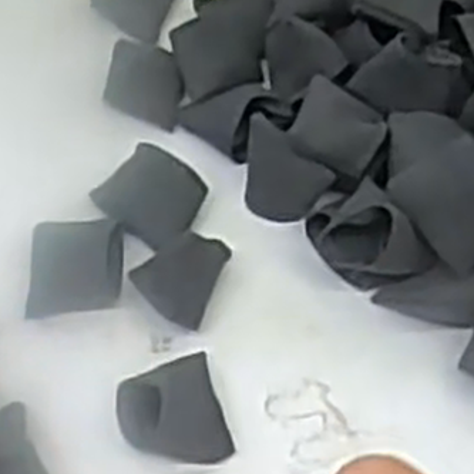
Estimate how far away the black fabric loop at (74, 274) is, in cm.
44.5
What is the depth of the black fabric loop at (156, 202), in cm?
46.3
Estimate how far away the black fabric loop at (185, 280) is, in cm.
44.1
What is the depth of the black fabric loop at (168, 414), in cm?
41.2
